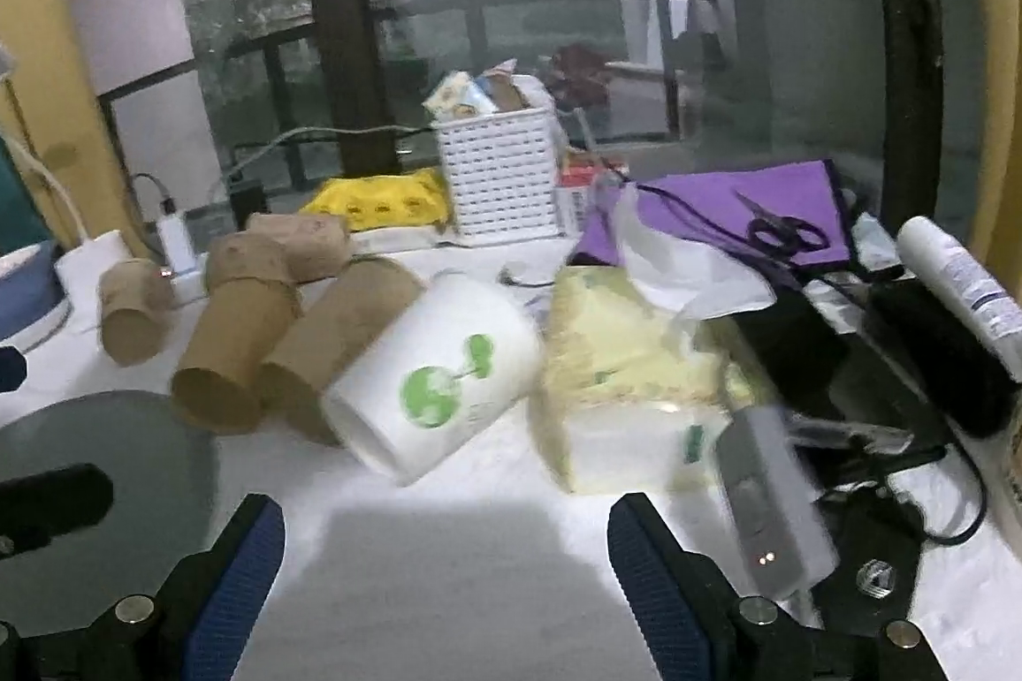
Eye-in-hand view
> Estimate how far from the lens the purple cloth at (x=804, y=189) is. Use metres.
0.345m
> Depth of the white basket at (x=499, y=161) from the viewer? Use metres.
0.440m
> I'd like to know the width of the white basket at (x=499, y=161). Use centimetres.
9.4cm
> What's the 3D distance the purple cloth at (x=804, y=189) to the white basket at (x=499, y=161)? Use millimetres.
255mm
